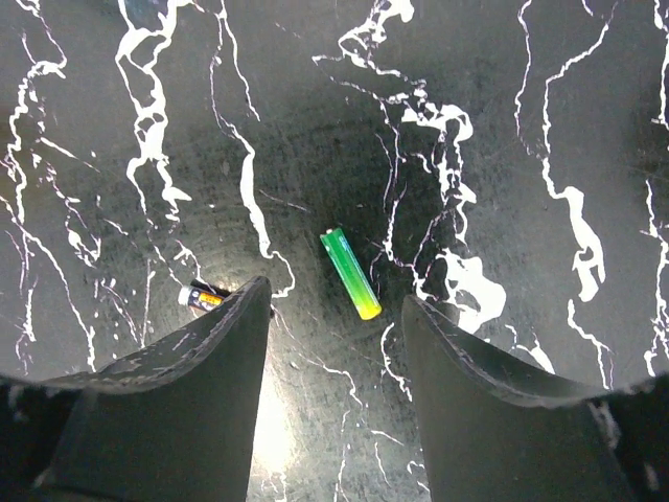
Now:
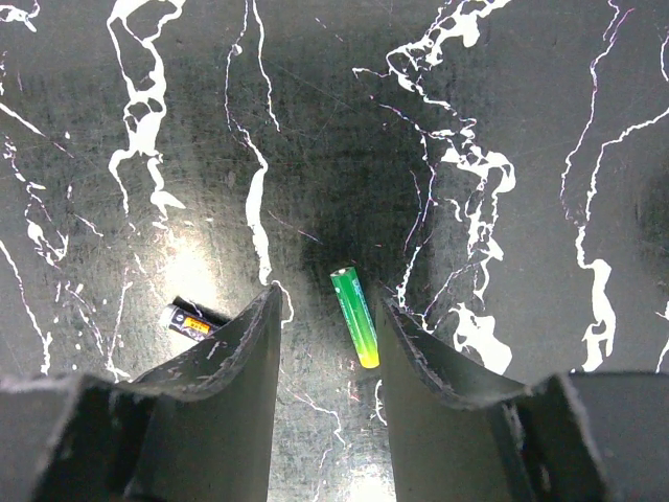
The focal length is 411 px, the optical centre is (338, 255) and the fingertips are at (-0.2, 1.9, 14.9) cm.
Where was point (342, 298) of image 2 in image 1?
[332, 255]
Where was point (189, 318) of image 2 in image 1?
[204, 294]
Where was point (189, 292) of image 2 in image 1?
[203, 273]
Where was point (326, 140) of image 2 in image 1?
[300, 121]
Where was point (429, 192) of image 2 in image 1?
[396, 151]
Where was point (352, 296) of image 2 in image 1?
[341, 252]
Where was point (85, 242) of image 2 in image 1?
[114, 241]
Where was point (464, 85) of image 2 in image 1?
[409, 53]
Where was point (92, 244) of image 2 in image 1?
[119, 242]
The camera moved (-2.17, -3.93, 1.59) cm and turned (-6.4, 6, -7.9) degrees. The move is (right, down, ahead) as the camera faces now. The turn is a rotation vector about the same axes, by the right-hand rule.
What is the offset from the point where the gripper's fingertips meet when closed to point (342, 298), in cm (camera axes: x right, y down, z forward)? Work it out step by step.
In image 1: (332, 255)
Lens distortion: small
Without the rotation = (332, 255) rotated by (6.4, -6, 7.9) degrees = (292, 205)
Disparity in y = 205 - 298 = -93 px
Pixels from centre = 205 - 255 = -50 px
Depth = (focal length * move down - pixels from centre * move ahead) / disparity = (411 * (-3.93) - (-50) * 1.59) / (-93) = (-1615.23 - (-79.5)) / (-93) = -1535.73 / (-93) = 16.5 cm
Right of the camera = (x - centre x) * depth / focal length = (342 - 338) * 16.5 / 411 = 0.2 cm
Down from the camera = (y - centre y) * depth / focal length = (298 - 255) * 16.5 / 411 = 1.7 cm
From the fingertips = (right, down, depth) - fingertips = (0.2, 1.7, 16.5) - (-0.2, 1.9, 14.9) = (0.4, -0.2, 1.6) cm
Is that point where the fingertips would close? maybe
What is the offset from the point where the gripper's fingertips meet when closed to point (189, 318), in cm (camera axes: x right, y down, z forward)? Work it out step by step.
In image 1: (204, 294)
Lens distortion: small
Without the rotation = (204, 294) rotated by (6.4, -6, 7.9) degrees = (154, 226)
Disparity in y = 226 - 318 = -92 px
Pixels from centre = 226 - 255 = -29 px
Depth = (focal length * move down - pixels from centre * move ahead) / disparity = (411 * (-3.93) - (-29) * 1.59) / (-92) = (-1615.23 - (-46.11)) / (-92) = -1569.12 / (-92) = 17.1 cm
Right of the camera = (x - centre x) * depth / focal length = (189 - 338) * 17.1 / 411 = -6.2 cm
Down from the camera = (y - centre y) * depth / focal length = (318 - 255) * 17.1 / 411 = 2.6 cm
From the fingertips = (right, down, depth) - fingertips = (-6.2, 2.6, 17.1) - (-0.2, 1.9, 14.9) = (-6.0, 0.7, 2.2) cm
Is that point where the fingertips would close? no
